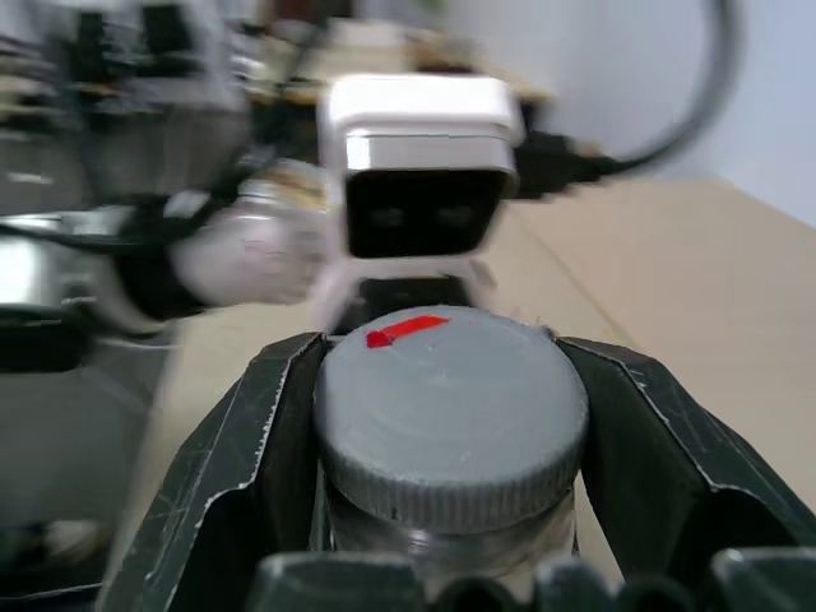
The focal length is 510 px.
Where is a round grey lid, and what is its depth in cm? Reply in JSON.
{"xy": [451, 423], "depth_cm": 7.6}
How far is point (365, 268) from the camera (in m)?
0.150
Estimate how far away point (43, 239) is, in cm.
22.5
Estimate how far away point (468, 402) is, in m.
0.080
